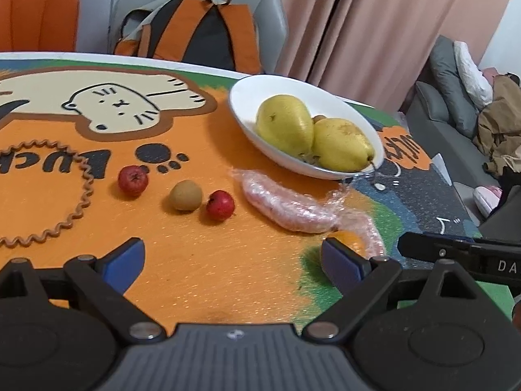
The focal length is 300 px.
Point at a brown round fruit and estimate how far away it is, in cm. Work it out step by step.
Location: (185, 196)
Edges: (168, 196), (202, 196)
Size in the image = 202 - 168 = 34 px
Actual size ~ 2.9 cm
Distance = focal length * actual size / size in the image = 300 * 2.9 / 34 = 25.6 cm
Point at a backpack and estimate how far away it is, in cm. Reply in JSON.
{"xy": [193, 32], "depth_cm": 66.6}
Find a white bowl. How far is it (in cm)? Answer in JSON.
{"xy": [249, 88], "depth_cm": 38.8}
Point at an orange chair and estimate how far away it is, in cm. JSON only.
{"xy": [8, 3], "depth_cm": 65.0}
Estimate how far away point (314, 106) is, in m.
0.431
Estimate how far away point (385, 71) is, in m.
1.710
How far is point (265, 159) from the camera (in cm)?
33.9
